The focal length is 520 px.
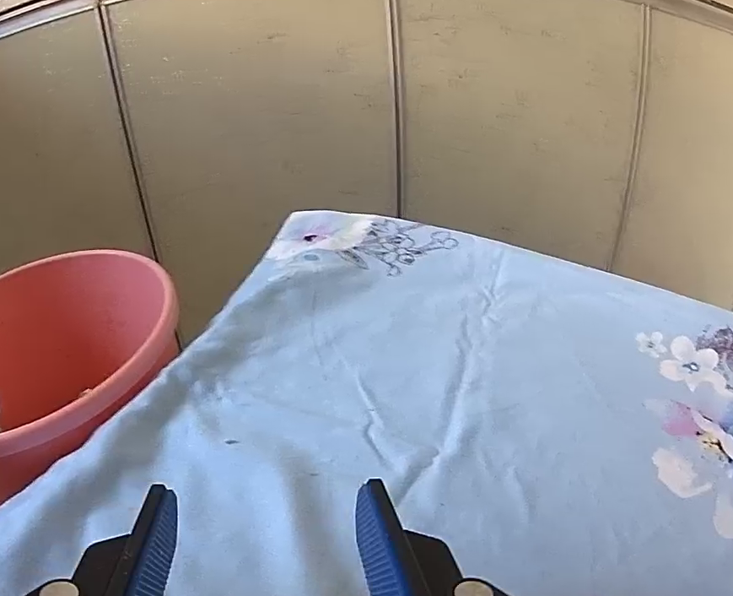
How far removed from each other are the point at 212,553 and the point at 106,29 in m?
0.705

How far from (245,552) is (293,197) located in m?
0.641

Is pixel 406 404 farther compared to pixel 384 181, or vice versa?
pixel 384 181

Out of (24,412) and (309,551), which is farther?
(24,412)

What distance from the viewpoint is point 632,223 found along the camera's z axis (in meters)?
0.827

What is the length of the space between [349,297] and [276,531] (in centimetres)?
17.6

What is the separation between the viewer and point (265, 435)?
9.61 inches

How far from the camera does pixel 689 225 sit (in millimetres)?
831

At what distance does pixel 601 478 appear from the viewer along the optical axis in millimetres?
226

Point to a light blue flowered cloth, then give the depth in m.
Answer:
[475,414], 0.260 m

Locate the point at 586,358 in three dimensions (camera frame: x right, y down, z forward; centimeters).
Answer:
(13.5, 3.3, 29.6)

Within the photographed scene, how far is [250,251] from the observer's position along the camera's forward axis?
0.819m

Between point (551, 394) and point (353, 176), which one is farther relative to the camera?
point (353, 176)

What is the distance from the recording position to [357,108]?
70.7cm

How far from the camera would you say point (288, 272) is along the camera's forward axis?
1.121 feet

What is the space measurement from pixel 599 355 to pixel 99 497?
0.288m

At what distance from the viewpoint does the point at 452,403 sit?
0.267 metres

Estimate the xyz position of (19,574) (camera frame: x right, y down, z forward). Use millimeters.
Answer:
(-142, 115, 159)
